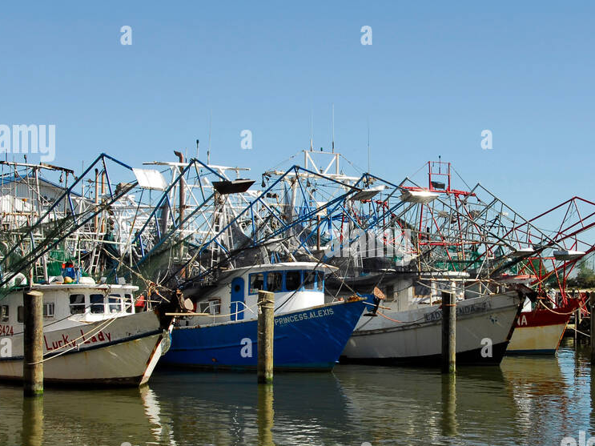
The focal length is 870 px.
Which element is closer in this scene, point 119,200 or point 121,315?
point 121,315

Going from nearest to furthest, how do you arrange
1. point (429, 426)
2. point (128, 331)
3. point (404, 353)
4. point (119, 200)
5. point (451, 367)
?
point (429, 426) → point (128, 331) → point (451, 367) → point (404, 353) → point (119, 200)

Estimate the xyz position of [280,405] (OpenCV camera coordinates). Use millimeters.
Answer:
(-463, 4967, 23409)

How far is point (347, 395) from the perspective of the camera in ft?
84.5

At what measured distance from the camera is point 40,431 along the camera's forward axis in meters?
19.6

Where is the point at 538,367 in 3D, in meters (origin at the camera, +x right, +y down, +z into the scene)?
(10.23, 6.14, 35.86)

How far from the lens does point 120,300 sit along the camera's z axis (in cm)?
2816

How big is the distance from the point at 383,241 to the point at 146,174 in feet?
33.3

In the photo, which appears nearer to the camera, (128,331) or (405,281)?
(128,331)

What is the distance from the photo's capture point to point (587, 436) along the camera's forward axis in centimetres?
1878

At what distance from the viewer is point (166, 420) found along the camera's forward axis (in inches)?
830

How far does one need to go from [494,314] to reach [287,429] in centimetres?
1781

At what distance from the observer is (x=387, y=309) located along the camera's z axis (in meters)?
37.4

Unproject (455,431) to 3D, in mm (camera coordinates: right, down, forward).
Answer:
(3613, 4796, 19429)

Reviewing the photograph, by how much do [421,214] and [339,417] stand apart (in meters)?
18.0

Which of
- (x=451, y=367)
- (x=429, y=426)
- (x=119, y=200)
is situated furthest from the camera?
(x=119, y=200)

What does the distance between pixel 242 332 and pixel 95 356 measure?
6.50 m

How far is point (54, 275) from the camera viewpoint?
37.9m

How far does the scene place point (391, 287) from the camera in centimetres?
3834

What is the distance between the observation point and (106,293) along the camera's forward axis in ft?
90.9

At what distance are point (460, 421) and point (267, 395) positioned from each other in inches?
256

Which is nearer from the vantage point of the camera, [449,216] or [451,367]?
[451,367]

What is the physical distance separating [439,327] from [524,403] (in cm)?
1066
